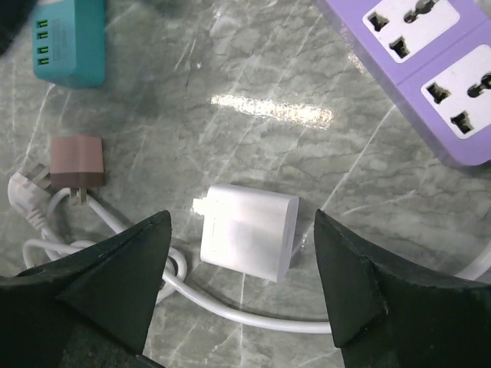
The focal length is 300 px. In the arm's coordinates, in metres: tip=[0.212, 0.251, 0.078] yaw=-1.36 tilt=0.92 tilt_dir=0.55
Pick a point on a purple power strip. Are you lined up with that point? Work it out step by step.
Purple power strip: at (403, 80)
Spot straight below the gripper: (268, 210)
Offset right in the image ≈ 0.073 m
Offset up in the image ≈ 0.071 m
Image right, in the arm's axes = (cos(yaw), sin(yaw)) = (cos(-1.36), sin(-1.36)) = (0.209, -0.978)
Image up, in the arm's axes = (-sin(yaw), cos(yaw)) = (0.978, 0.209)
Move = offset right × image right + offset up × image up = 0.073 × (0.209, -0.978) + 0.071 × (0.978, 0.209) = (0.085, -0.057) m
New position = tip + move = (0.212, 0.251) + (0.085, -0.057) = (0.297, 0.194) m
Distance to move = √(0.085² + (-0.057)²) = 0.102 m
Lined up (within 0.02 m)? 0.102 ≥ 0.02, so no
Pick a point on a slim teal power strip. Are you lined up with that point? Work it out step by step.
Slim teal power strip: at (69, 53)
Spot straight below the gripper: (268, 210)
Offset right in the image ≈ -0.171 m
Offset up in the image ≈ 0.120 m
Image right, in the arm's axes = (cos(yaw), sin(yaw)) = (cos(-1.36), sin(-1.36)) = (0.209, -0.978)
Image up, in the arm's axes = (-sin(yaw), cos(yaw)) = (0.978, 0.209)
Move = offset right × image right + offset up × image up = -0.171 × (0.209, -0.978) + 0.120 × (0.978, 0.209) = (0.082, 0.192) m
New position = tip + move = (0.212, 0.251) + (0.082, 0.192) = (0.294, 0.443) m
Distance to move = √(0.082² + 0.192²) = 0.209 m
Lined up (within 0.02 m)? 0.209 ≥ 0.02, so no
